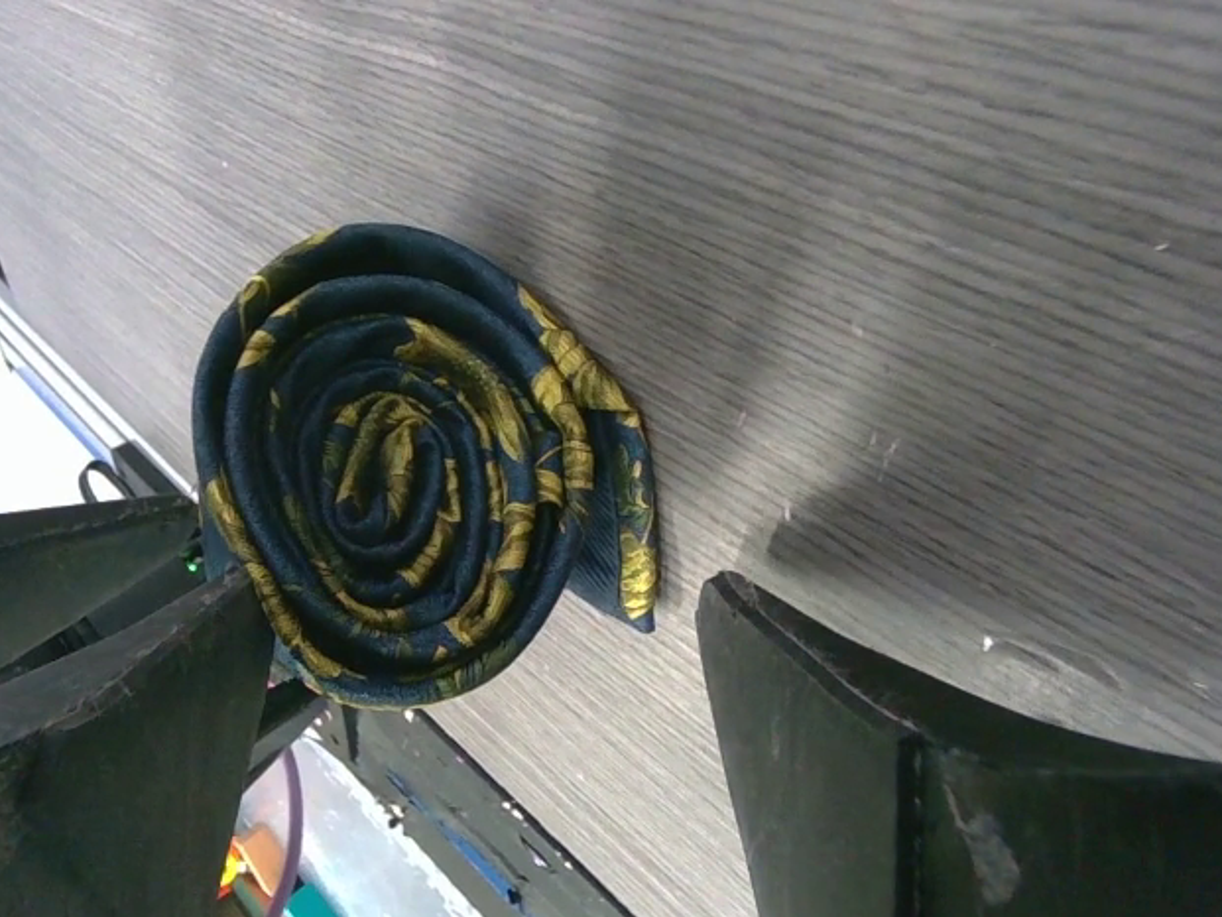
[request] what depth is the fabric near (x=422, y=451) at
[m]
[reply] 0.159 m
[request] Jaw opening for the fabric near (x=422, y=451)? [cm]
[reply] 7.8 cm
